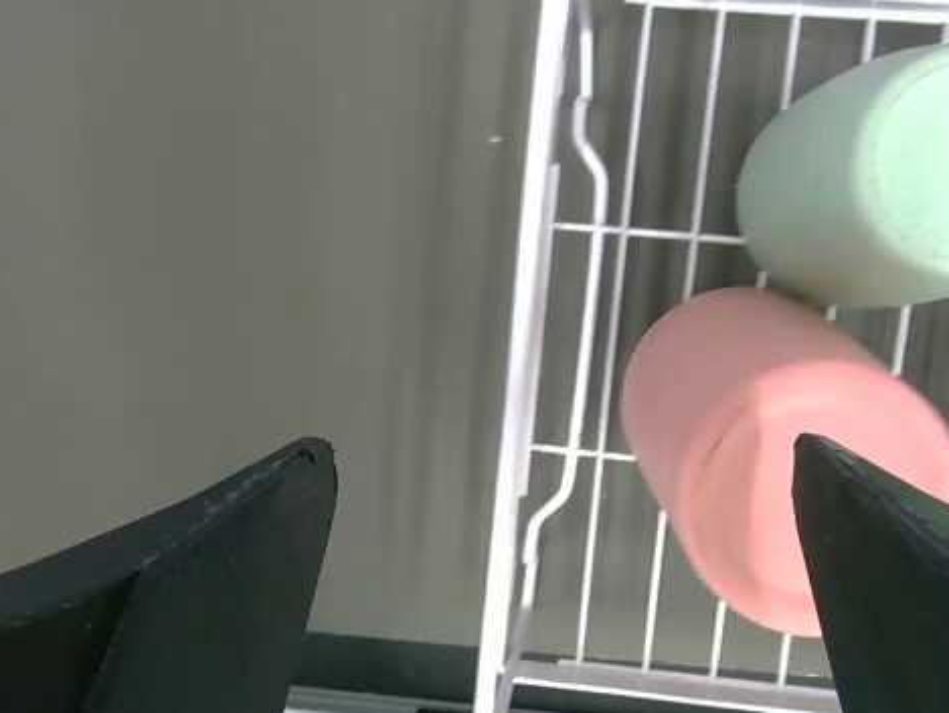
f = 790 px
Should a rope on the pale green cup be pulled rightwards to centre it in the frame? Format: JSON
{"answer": "no"}
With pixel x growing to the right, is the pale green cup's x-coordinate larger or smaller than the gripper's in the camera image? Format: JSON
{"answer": "larger"}
